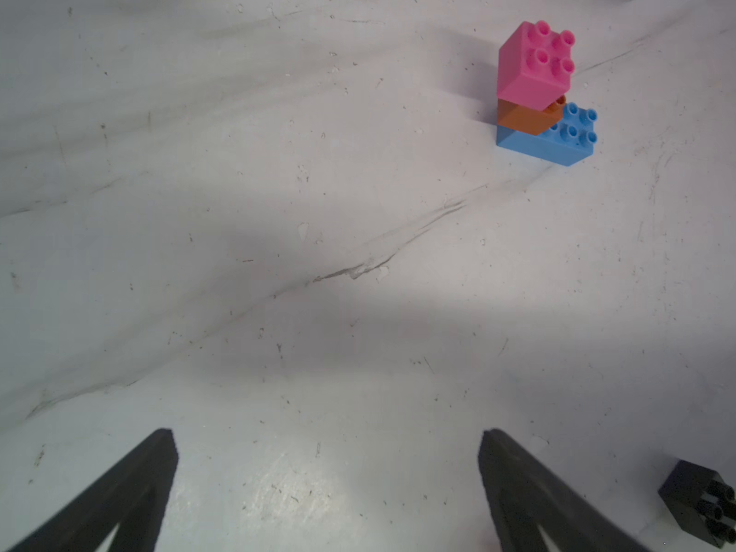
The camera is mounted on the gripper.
How far back from the lens is the spot at pixel (146, 199) (inches)? Roughly is fine.
6 inches
Compute the norm of the vector from the spot at pixel (19, 90) to the spot at pixel (692, 245).
Options: 35 inches | 19 inches
19 inches
the depth at the spot at pixel (19, 90)?
Options: 6 inches | 3 inches
6 inches
Estimate how far from the lens the spot at pixel (399, 367) is.
Options: 8 inches | 16 inches
8 inches
Depth reading at the spot at pixel (532, 44)?
Options: 28 inches | 7 inches | 55 inches | 14 inches
7 inches
